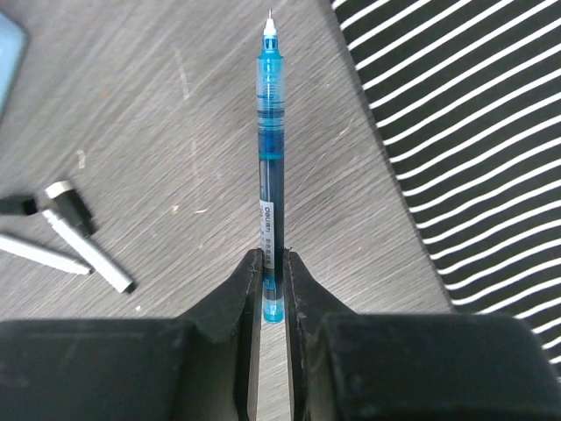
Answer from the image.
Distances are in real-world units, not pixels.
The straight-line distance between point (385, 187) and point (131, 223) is 6.5 in.
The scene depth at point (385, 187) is 7.4 in.
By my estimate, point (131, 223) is 9.2 in from the camera.
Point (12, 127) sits 9.2 in from the camera.
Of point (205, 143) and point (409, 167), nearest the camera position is point (409, 167).
